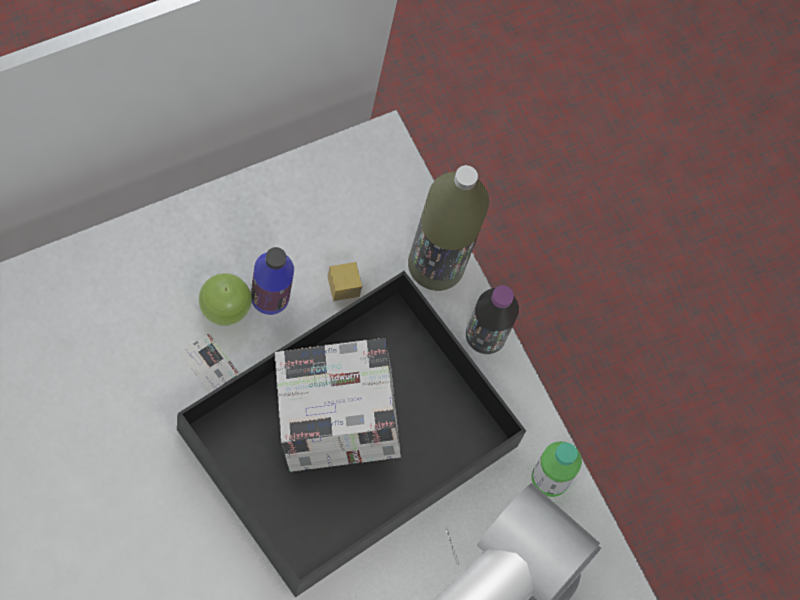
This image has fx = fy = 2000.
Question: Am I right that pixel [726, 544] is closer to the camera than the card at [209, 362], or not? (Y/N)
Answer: N.

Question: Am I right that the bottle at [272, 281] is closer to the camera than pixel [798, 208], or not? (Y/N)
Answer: Y.

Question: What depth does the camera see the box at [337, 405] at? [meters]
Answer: Around 2.80 meters.

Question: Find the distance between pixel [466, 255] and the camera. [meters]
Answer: Around 2.93 meters.

